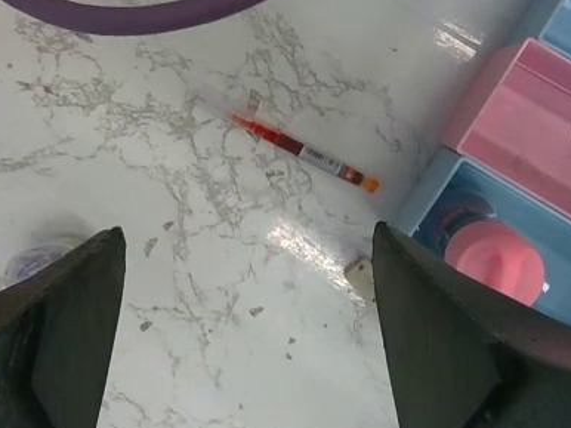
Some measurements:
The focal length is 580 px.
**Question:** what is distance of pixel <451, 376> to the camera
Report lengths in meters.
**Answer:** The camera is 0.094 m from pixel <451, 376>.

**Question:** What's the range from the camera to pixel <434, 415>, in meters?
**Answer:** Approximately 0.104 m.

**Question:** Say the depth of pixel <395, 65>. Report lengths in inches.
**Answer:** Its depth is about 15.6 in.

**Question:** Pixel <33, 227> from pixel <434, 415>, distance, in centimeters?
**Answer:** 39.6 cm or so.

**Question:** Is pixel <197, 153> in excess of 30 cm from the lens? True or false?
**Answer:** true

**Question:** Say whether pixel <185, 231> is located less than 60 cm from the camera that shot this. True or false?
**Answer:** true

